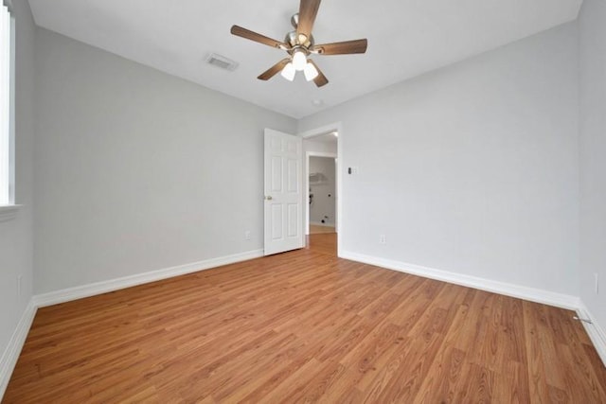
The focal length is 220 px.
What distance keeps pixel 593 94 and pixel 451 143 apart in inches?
39.1

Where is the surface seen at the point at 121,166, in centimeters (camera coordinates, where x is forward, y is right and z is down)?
(231, -191, -38)

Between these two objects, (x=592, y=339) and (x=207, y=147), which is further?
(x=207, y=147)

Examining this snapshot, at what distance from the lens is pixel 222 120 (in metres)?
3.12

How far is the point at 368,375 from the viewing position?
1165mm

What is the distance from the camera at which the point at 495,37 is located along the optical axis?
2.03 metres

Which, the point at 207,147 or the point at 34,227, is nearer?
the point at 34,227

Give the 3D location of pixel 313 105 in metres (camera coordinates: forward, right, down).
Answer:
(3.55, 0.18, -1.56)

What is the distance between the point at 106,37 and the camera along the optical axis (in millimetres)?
2043

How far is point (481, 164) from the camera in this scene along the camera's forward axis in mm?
2246

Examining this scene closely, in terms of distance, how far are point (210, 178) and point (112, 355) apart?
210cm

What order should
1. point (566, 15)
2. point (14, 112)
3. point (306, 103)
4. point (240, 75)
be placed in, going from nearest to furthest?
point (14, 112) < point (566, 15) < point (240, 75) < point (306, 103)

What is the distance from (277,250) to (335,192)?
12.7 feet

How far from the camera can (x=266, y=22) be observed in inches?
74.2

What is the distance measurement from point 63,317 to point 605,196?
3.83 meters

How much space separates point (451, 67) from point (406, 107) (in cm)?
56

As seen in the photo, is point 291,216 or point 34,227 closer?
point 34,227

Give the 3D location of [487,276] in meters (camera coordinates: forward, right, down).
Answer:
(2.22, 1.86, 0.76)

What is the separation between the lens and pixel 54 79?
76.9 inches

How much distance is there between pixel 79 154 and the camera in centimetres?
207

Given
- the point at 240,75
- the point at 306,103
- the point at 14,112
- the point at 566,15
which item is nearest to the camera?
the point at 14,112

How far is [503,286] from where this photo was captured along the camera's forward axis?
2127 mm

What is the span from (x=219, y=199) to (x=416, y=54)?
290 cm
